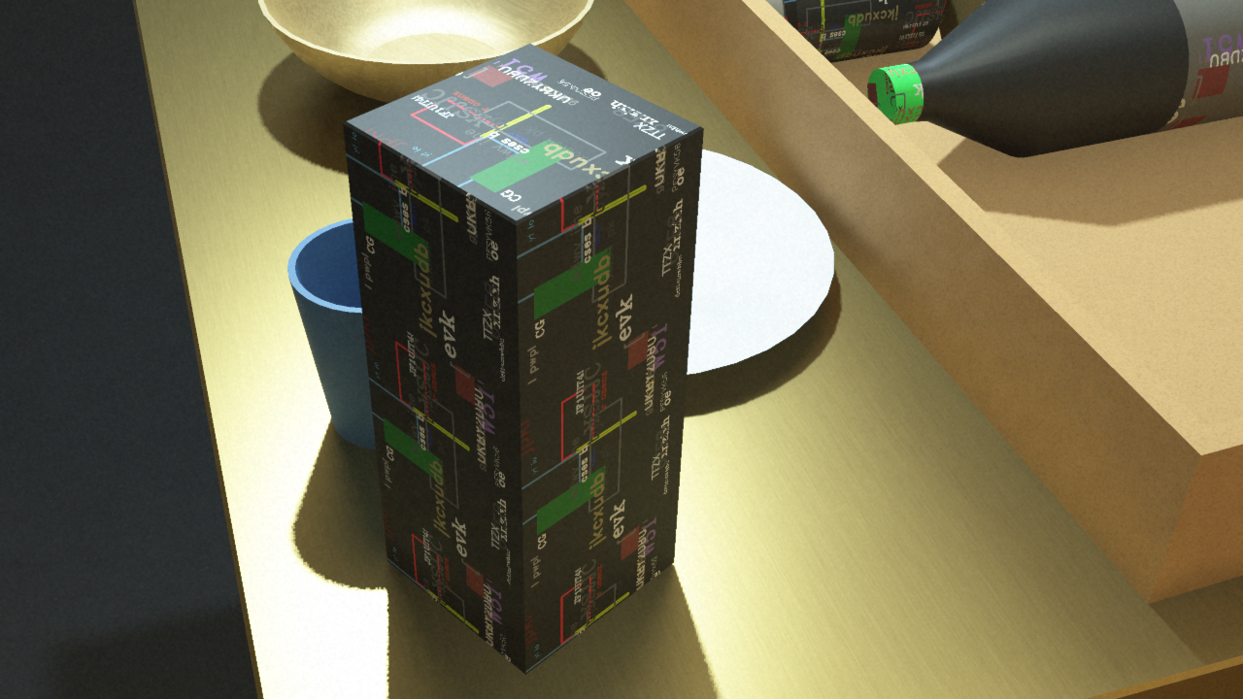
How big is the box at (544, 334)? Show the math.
Actual size ≈ 20.7 cm
Endpoints: (515, 50), (575, 636)
Size in pixels = √((575 - 515)² + (636 - 50)²) = 589 px
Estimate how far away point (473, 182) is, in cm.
42.3
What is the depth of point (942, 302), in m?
0.657
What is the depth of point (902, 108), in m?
0.756
